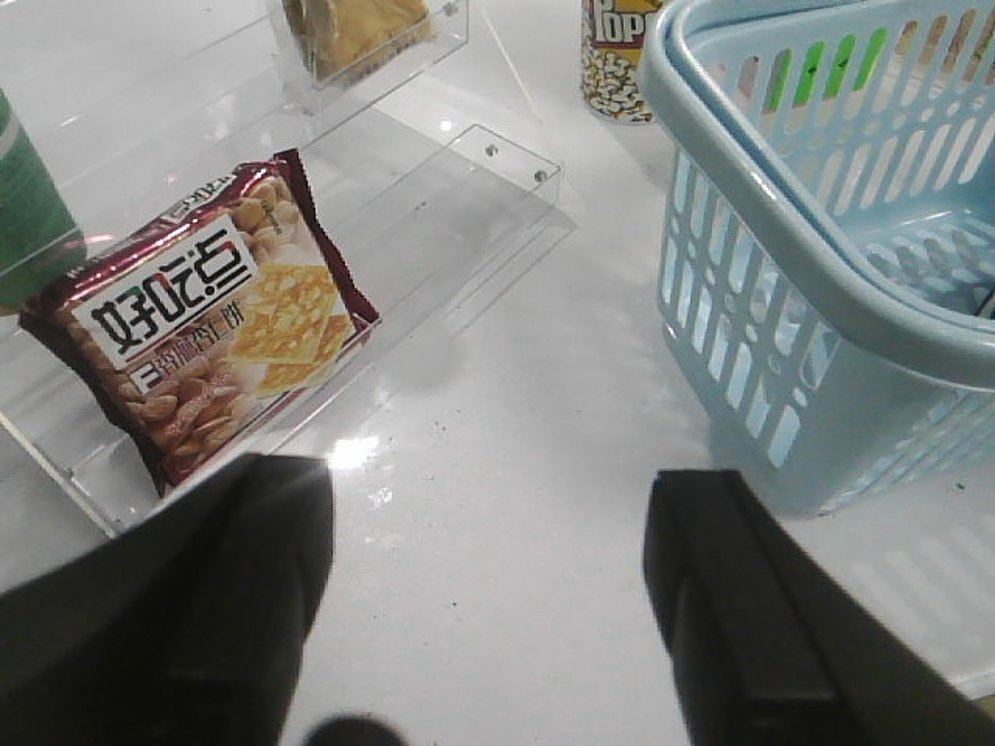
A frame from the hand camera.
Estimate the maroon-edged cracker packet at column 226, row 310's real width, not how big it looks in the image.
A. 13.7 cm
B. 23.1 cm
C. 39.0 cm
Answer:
A.
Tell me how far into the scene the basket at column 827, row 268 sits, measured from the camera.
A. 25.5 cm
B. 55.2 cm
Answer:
A.
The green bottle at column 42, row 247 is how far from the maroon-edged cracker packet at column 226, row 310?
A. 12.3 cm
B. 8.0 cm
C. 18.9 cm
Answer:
B.
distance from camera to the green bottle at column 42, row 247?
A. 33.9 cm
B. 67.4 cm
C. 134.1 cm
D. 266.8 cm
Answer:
A.
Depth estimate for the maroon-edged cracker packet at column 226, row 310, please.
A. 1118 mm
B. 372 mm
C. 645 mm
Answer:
B.
